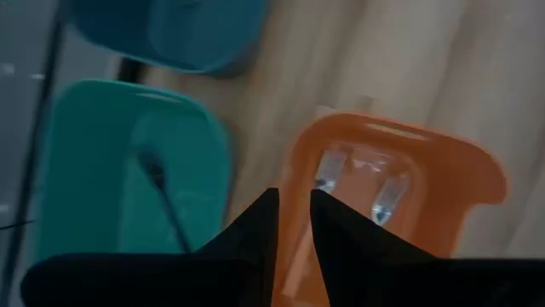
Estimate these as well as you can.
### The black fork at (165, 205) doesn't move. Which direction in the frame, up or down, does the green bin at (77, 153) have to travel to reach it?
Down

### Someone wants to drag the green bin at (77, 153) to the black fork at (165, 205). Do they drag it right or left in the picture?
Right

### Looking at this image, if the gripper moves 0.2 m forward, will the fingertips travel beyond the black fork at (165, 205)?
Nope

